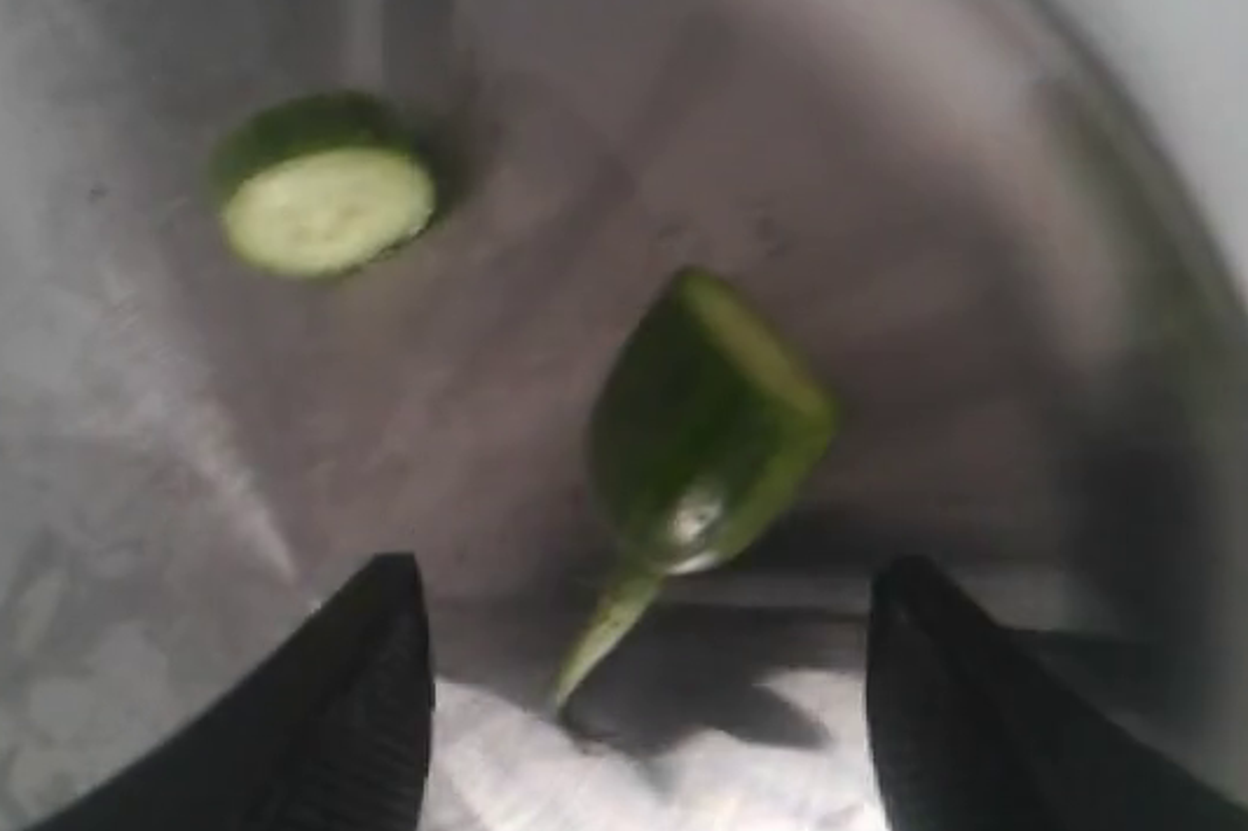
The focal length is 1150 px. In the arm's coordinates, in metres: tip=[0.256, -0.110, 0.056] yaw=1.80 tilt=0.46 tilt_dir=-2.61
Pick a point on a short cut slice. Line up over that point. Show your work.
Short cut slice: pixel (328, 200)
Where the gripper would land: (684, 591)
Gap right in the image ≈ -0.042 m
Gap up in the image ≈ 0.049 m
Image right, in the arm's axes = (cos(yaw), sin(yaw)) = (cos(1.80), sin(1.80)) = (-0.227, 0.974)
Image up, in the arm's axes = (-sin(yaw), cos(yaw)) = (-0.974, -0.227)
Move = gap right × image right + gap up × image up = -0.042 × (-0.227, 0.974) + 0.049 × (-0.974, -0.227) = (-0.038, -0.052) m
New position = tip + move = (0.256, -0.110) + (-0.038, -0.052) = (0.218, -0.162) m
Length of the move = √((-0.038)² + (-0.052)²) = 0.064 m
Lined up to begin with (within 0.02 m)? 0.064 ≥ 0.02, so no
